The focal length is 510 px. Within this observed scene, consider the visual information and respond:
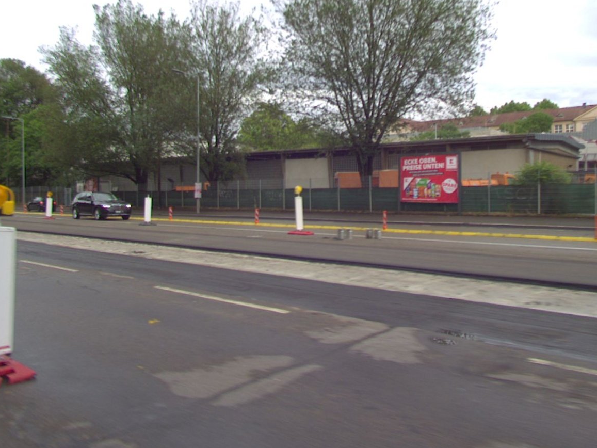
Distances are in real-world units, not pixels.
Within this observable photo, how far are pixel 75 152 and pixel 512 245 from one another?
4023 centimetres

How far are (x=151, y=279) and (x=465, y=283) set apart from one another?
5962 mm

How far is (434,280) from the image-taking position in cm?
940

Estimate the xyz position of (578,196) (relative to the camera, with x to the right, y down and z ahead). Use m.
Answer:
(13.09, -1.27, 23.78)

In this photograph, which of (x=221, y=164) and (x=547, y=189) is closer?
(x=547, y=189)

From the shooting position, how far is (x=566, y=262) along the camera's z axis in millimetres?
10109

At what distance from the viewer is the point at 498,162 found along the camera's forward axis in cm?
3695

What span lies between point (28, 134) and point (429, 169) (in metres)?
55.3

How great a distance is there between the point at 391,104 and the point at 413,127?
2.86m

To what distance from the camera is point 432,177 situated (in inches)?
1121

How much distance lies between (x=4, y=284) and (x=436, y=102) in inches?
974

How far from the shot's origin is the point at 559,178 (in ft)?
80.2

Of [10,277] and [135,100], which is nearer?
[10,277]

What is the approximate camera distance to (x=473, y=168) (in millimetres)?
38210

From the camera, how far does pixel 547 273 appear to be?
29.4 ft

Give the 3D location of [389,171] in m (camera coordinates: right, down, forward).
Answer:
(7.74, -4.35, 43.35)

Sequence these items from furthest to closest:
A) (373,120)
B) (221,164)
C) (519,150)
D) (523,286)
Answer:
(221,164)
(519,150)
(373,120)
(523,286)

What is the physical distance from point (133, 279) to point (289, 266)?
335cm

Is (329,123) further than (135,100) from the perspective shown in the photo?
No

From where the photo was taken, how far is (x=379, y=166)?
144ft

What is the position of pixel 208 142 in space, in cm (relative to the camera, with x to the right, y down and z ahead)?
(-679, -600, 3861)

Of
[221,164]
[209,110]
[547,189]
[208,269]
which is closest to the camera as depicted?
[208,269]

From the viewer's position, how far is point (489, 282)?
8844mm
